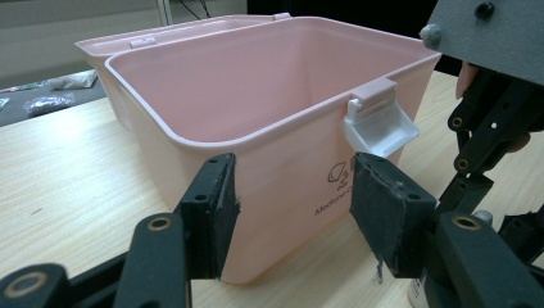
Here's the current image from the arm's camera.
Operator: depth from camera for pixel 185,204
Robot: I'd say 7.1 centimetres.
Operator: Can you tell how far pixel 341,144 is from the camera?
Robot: That's 17.7 centimetres.
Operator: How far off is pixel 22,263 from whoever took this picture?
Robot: 20.9 centimetres, roughly.
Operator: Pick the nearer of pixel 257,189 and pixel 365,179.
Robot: Pixel 365,179.
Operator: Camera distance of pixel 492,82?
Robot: Approximately 13.5 centimetres.
